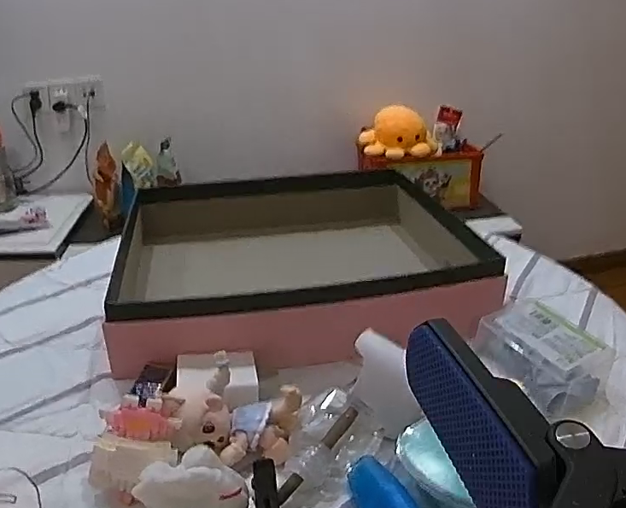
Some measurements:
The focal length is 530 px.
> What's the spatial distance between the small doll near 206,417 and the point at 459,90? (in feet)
4.8
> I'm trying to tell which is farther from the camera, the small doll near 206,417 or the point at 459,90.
point at 459,90
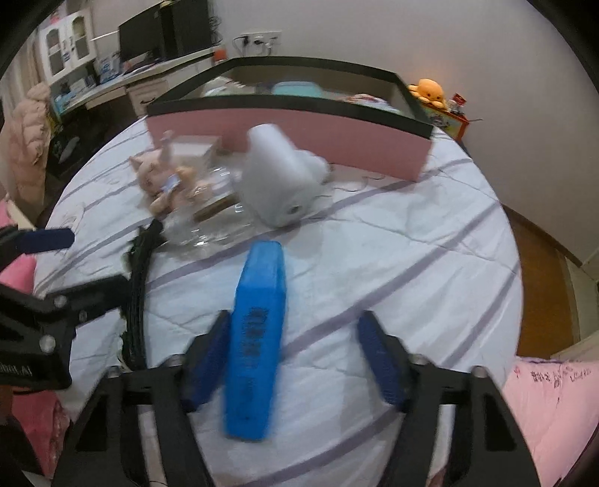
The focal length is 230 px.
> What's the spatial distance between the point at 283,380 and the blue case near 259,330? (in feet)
0.1
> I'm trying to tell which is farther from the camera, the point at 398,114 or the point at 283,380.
point at 398,114
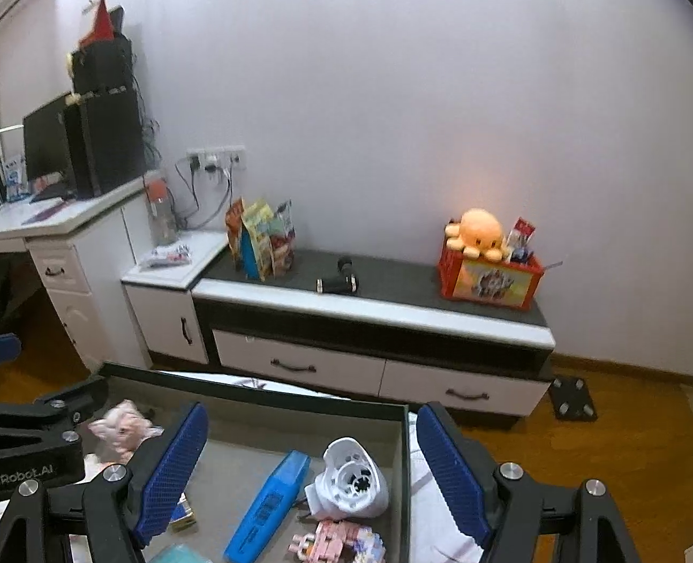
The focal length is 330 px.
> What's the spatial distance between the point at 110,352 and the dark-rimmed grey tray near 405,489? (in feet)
4.0
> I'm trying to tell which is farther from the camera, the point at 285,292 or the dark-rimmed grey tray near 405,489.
point at 285,292
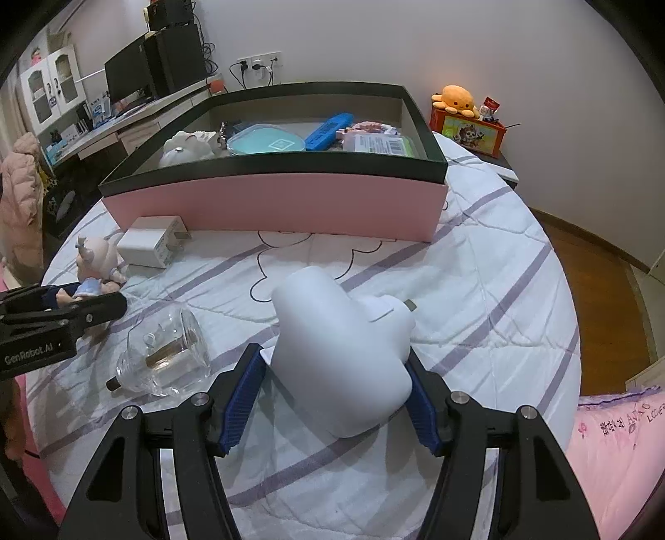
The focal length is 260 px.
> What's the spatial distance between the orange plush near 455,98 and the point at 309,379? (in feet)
3.7
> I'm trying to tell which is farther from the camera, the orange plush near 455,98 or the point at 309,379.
orange plush near 455,98
